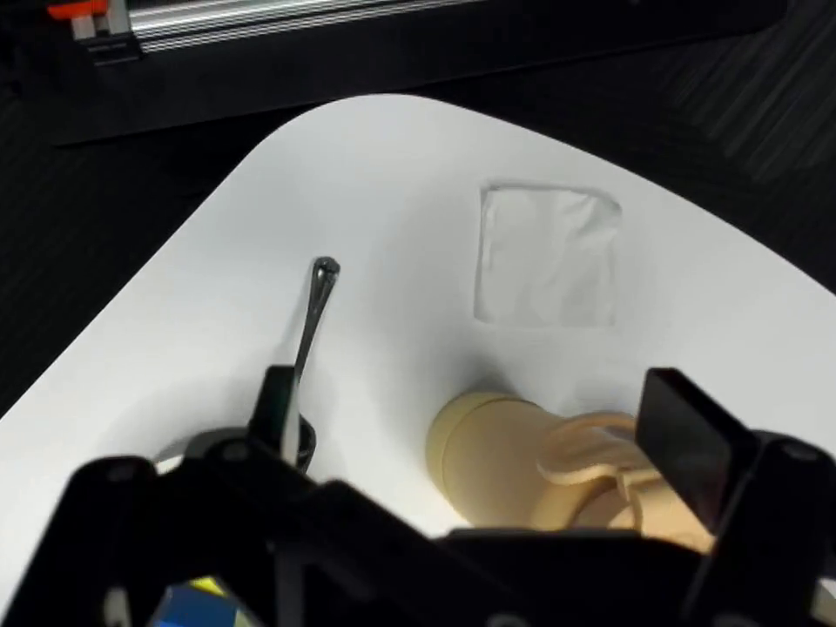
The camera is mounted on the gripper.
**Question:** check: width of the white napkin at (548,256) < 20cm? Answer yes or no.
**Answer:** yes

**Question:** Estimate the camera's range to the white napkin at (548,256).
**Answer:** 50.1cm

